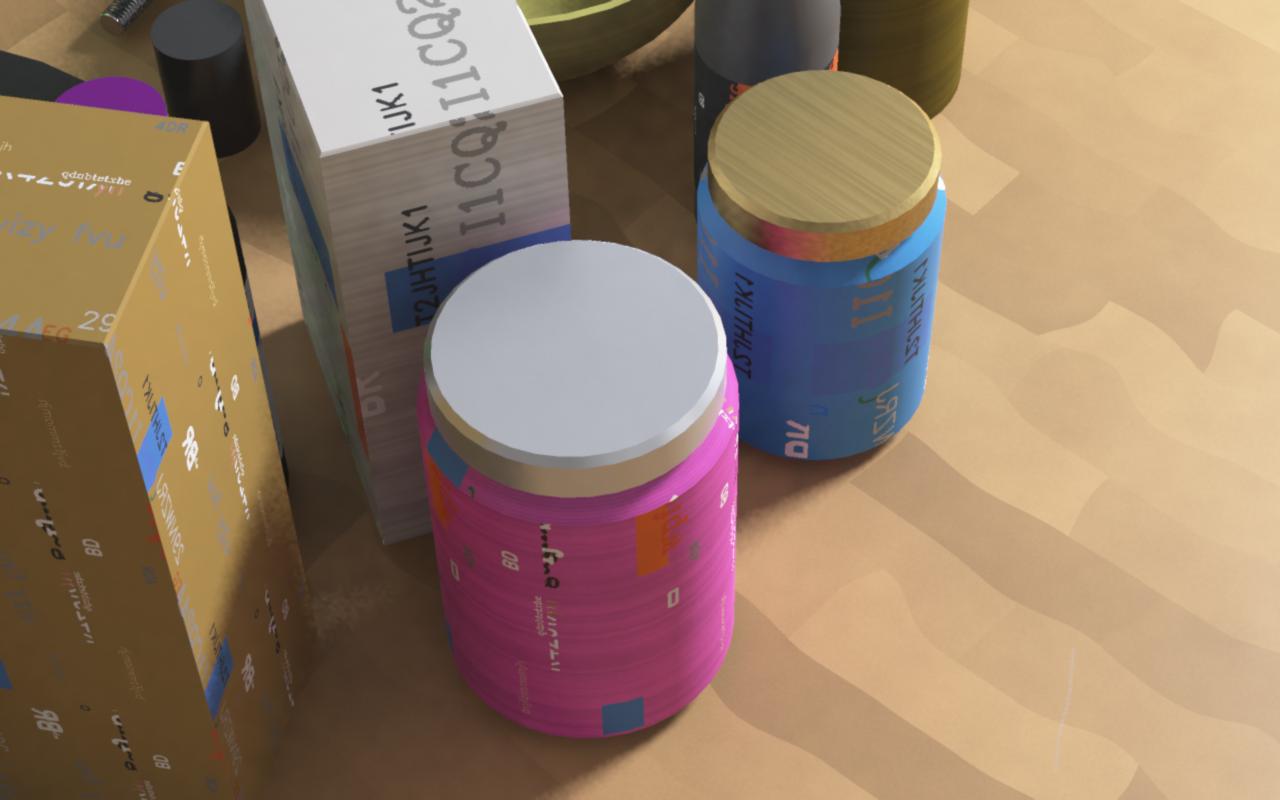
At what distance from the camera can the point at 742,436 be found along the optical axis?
706mm

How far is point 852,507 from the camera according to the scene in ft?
2.29

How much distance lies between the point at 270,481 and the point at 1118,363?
0.901 feet

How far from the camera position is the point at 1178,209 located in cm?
77.4

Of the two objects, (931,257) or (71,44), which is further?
(71,44)

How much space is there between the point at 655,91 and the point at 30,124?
32.9 centimetres

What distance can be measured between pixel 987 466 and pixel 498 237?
17.9 cm

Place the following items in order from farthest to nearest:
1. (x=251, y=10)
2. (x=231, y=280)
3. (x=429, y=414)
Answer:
(x=251, y=10) > (x=429, y=414) > (x=231, y=280)

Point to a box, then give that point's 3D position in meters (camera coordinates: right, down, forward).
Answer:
[402, 193], at (-0.059, -0.051, 0.589)

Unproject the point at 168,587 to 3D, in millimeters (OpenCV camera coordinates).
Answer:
(-107, 43, 541)

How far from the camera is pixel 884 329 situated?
0.66 metres

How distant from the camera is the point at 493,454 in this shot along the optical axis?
0.56 meters

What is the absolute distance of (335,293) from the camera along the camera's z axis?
0.62 m

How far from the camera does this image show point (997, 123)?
0.80 metres

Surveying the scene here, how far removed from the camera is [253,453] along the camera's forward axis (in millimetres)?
586

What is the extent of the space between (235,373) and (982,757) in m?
0.23

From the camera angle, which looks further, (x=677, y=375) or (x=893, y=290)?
(x=893, y=290)

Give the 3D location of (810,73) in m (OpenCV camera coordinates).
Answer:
(0.048, -0.092, 0.670)
